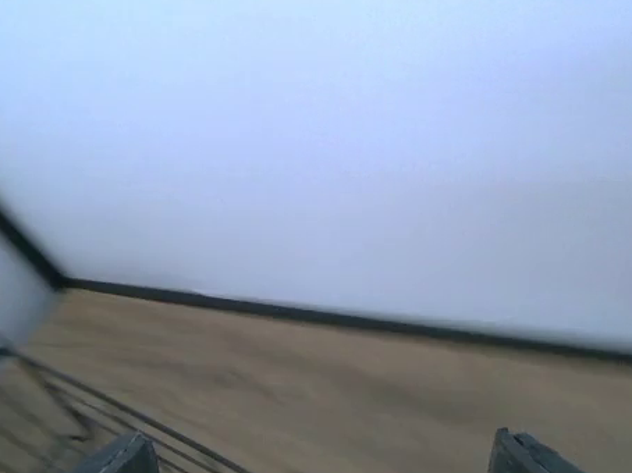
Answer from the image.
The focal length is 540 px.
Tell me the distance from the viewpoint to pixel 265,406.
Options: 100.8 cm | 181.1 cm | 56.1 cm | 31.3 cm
56.1 cm

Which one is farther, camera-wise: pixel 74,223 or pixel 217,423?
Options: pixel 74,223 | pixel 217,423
pixel 74,223

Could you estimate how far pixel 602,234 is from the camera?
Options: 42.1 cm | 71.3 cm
42.1 cm

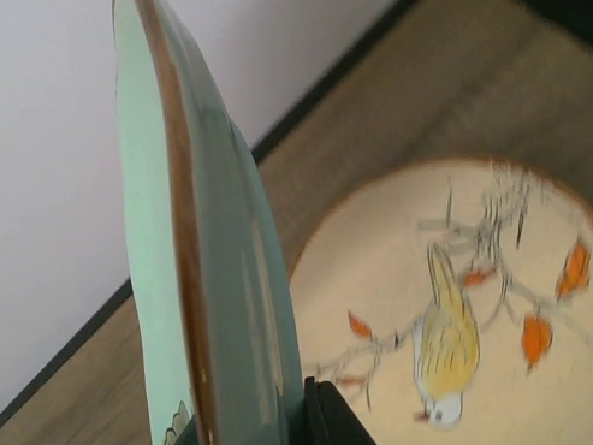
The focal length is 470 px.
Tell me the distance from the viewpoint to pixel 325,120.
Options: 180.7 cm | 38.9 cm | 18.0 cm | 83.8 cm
38.9 cm

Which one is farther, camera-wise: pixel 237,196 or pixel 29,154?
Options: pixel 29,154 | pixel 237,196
pixel 29,154

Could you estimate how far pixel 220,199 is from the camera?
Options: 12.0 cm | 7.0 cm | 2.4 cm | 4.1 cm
7.0 cm

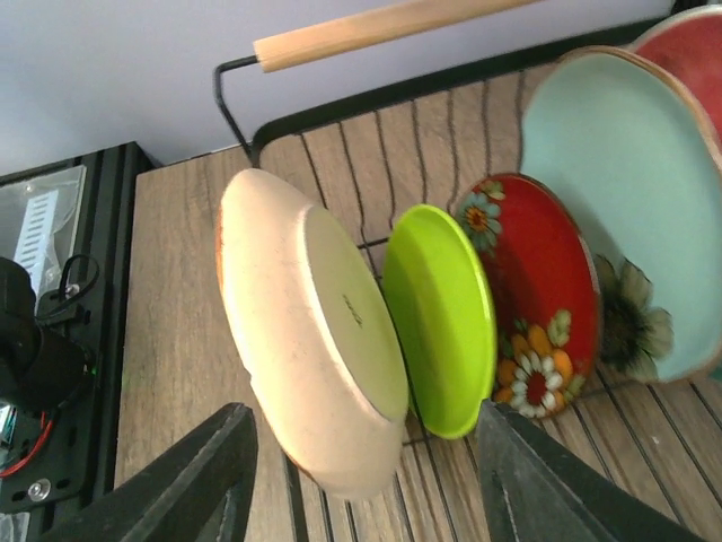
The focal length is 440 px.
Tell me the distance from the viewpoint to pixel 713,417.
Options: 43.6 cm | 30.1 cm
30.1 cm

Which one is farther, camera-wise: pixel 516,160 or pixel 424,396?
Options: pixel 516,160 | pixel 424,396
pixel 516,160

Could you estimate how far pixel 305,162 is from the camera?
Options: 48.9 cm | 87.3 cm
48.9 cm

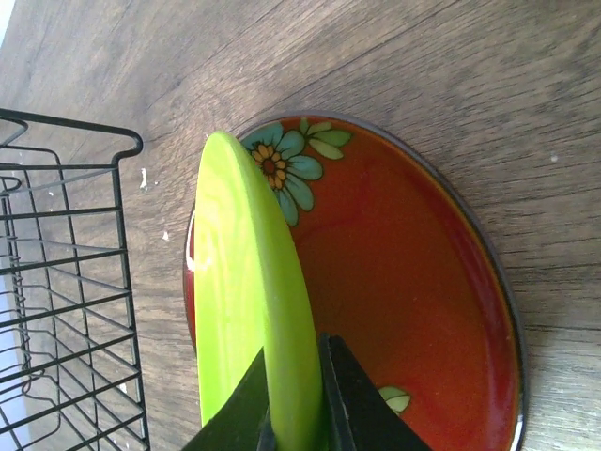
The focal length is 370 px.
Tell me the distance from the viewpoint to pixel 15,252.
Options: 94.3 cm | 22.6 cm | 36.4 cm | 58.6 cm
58.6 cm

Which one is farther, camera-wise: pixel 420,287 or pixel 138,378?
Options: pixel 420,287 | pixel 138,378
pixel 138,378

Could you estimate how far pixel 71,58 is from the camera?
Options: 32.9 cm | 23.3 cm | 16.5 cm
32.9 cm

